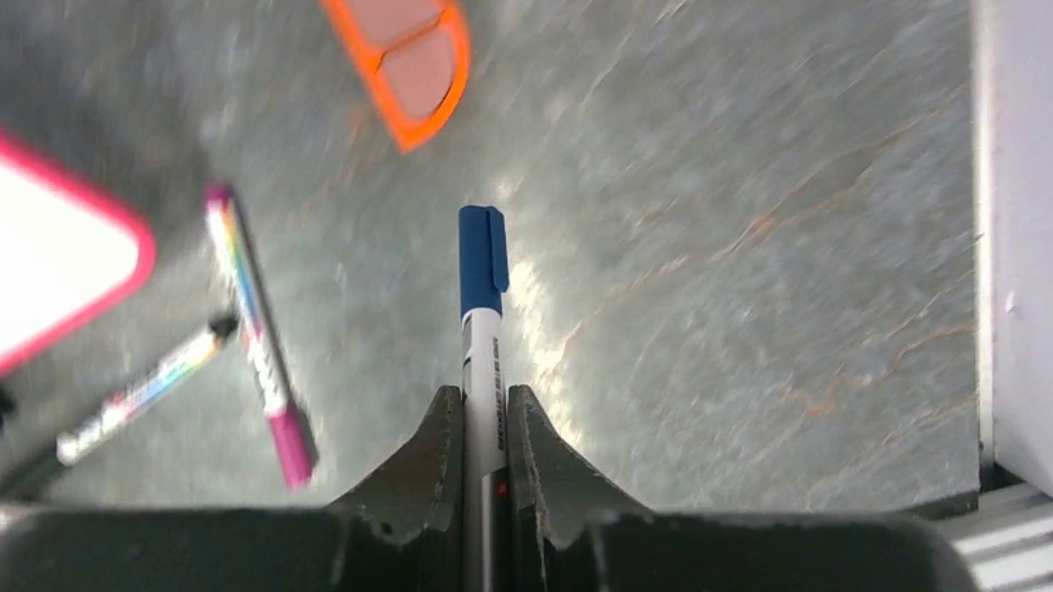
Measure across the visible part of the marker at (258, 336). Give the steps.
Physical span ≈ 13.9 cm
Endpoints: (213, 187), (303, 483)
Apparent span = √((303 - 213)² + (483 - 187)²) = 309 px
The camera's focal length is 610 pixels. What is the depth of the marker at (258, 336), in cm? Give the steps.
Depth = focal length × physical span / apparent span = 610 × 13.9 / 309 = 27.4 cm
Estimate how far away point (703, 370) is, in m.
0.296
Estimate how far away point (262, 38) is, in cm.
23.6
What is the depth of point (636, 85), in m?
0.252
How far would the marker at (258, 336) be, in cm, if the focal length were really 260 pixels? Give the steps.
Depth = focal length × physical span / apparent span = 260 × 13.9 / 309 = 11.7 cm
